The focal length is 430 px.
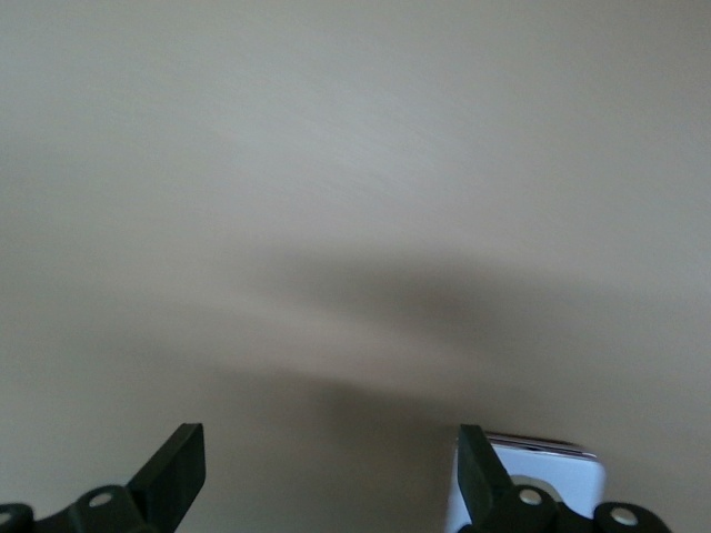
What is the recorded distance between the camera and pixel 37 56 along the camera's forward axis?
0.238 m

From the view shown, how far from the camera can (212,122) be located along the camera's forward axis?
0.773 feet

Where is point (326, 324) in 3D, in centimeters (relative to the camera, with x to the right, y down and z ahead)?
(-1.9, 3.1, 24.9)

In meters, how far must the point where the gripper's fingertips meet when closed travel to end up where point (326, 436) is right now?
0.103

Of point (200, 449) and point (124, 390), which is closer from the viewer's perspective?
point (200, 449)

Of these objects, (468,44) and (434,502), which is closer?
(468,44)

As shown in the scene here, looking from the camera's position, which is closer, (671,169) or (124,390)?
(671,169)

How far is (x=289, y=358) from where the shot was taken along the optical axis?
25.4cm

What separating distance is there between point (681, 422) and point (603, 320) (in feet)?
0.242

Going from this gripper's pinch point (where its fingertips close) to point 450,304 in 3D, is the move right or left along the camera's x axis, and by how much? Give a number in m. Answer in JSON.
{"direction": "right", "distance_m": 0.061}

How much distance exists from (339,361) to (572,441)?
14.2 cm

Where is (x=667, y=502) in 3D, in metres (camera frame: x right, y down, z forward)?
(0.177, 0.133, 0.246)

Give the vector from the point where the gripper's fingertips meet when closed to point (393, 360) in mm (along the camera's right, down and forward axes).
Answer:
(30, -11, 84)

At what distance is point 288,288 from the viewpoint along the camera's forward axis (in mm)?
247

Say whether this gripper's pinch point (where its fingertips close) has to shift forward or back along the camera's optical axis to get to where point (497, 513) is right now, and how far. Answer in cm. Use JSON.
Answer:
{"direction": "back", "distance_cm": 6.6}

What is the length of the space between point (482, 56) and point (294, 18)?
9.9cm

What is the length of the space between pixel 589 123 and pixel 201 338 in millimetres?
245

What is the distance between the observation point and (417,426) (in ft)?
0.830

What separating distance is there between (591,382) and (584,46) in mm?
178

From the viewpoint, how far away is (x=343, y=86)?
0.227 meters

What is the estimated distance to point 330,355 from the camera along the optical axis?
0.825ft

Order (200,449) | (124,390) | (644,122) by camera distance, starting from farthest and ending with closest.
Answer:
1. (124,390)
2. (644,122)
3. (200,449)

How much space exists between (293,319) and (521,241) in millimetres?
134

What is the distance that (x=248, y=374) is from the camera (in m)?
0.258

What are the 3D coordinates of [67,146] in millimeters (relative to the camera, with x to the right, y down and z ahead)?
(-168, -72, 245)

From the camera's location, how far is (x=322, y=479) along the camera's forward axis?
264 millimetres

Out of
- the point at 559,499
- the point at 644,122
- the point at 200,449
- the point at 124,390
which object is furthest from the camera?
the point at 124,390
